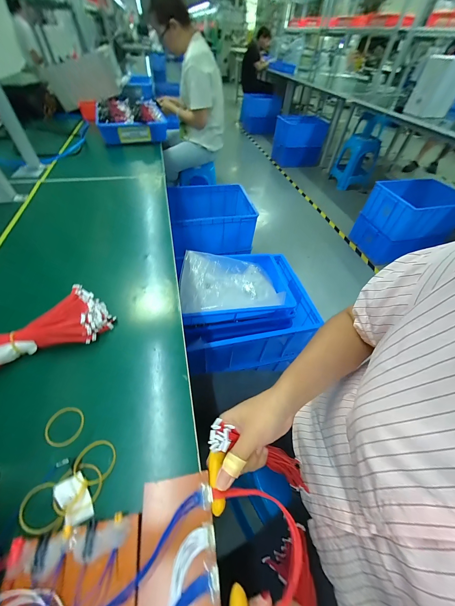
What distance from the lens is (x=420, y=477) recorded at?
0.199 m

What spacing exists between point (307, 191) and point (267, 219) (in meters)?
0.551

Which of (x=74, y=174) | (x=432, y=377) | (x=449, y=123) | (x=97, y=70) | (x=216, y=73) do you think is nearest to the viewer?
(x=432, y=377)

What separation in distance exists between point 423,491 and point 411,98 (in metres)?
2.307

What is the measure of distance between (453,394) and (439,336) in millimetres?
50

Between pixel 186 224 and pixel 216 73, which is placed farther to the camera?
pixel 216 73

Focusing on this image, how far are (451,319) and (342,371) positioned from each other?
0.195 m

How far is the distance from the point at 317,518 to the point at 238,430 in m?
0.216

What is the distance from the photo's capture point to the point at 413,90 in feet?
4.796

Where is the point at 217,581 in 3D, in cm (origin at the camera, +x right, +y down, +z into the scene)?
(-0.9, 26.1, 20.7)

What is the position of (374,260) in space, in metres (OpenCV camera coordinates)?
(1.094, -0.320, 1.647)

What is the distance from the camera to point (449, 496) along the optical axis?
182 mm

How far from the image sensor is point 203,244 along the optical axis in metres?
1.241

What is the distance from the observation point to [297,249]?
1.857 metres

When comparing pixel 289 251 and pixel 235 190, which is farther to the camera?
pixel 289 251

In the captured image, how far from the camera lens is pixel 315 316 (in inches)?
30.63

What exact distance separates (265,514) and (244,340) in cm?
40.9

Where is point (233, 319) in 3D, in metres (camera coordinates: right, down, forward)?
(0.021, 0.056, 0.762)

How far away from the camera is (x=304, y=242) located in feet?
6.055

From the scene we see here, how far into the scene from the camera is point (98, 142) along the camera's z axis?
3.306ft

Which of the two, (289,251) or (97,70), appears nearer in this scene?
(97,70)

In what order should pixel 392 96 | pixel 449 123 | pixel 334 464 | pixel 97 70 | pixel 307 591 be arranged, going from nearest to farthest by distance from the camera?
pixel 307 591 → pixel 334 464 → pixel 97 70 → pixel 449 123 → pixel 392 96

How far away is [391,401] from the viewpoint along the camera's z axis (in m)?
0.229
